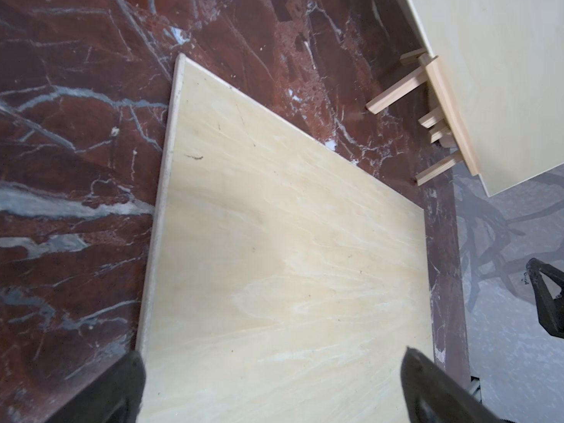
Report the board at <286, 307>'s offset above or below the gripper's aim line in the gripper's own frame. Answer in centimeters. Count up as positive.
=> -6.0
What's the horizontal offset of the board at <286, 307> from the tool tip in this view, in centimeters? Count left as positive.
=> -1.2
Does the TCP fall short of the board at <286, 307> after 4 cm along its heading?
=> yes
